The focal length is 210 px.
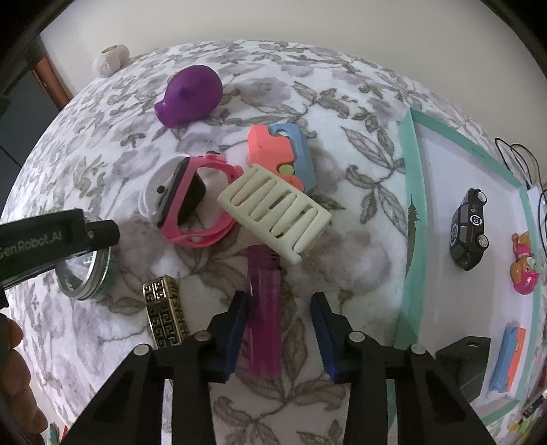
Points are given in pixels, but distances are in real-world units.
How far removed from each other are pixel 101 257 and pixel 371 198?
20.2 cm

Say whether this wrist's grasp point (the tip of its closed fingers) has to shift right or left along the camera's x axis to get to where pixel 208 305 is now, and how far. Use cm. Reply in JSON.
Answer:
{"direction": "left", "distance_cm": 4.5}

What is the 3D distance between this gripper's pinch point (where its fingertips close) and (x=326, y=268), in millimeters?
36

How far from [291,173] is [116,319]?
169 millimetres

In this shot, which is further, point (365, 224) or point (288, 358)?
point (365, 224)

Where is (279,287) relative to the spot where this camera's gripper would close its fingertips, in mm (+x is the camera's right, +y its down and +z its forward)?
(0, -10, -12)

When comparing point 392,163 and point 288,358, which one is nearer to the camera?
point 288,358

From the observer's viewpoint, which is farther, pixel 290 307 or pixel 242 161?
pixel 242 161

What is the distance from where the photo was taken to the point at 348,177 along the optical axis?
15.3cm

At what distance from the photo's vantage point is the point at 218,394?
0.105 m

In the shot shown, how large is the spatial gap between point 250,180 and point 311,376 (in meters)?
0.119

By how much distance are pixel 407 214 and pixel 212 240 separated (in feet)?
0.476

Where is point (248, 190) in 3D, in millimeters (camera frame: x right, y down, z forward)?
(-14, -25, 99)

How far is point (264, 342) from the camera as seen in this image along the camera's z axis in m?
0.108

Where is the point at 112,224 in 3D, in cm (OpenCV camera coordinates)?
(-11.7, -1.2, 11.6)

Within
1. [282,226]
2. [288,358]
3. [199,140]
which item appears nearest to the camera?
[282,226]

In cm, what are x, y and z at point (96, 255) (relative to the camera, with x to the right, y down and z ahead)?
(-12.6, 1.0, 10.6)

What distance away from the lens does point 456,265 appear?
126mm

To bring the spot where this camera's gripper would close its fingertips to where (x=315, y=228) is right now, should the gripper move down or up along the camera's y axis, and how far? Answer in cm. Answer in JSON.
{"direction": "up", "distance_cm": 4.2}

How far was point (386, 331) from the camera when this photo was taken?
0.383 ft

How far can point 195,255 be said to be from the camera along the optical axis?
134mm

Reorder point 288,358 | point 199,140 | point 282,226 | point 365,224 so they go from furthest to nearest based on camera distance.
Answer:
point 199,140
point 365,224
point 288,358
point 282,226

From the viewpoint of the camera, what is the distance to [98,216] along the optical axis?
14.6cm

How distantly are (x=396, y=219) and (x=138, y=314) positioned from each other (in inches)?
8.00

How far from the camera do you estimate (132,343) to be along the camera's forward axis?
0.113 m

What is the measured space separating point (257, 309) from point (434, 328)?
0.127 metres

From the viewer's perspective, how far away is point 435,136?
6.32 inches
